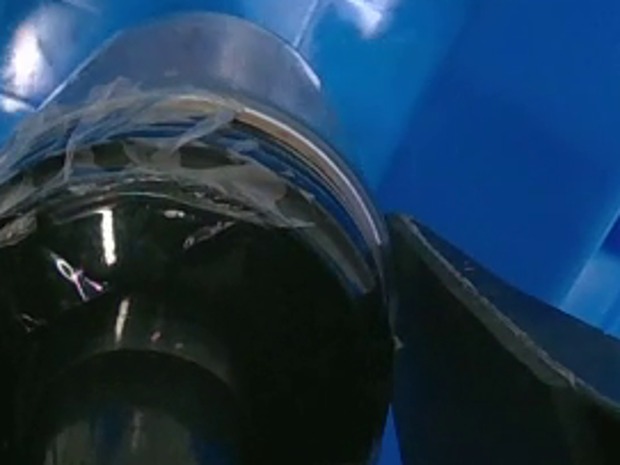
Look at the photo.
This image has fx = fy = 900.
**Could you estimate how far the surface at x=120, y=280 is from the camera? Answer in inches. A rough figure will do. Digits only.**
4

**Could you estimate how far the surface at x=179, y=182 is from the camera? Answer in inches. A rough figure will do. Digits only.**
4

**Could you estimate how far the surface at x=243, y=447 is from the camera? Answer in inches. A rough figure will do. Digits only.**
4

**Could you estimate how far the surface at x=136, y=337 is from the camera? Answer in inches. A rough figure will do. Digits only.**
4

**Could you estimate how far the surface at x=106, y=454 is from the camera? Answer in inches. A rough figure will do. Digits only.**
3

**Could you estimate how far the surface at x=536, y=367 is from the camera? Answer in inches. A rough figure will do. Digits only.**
3

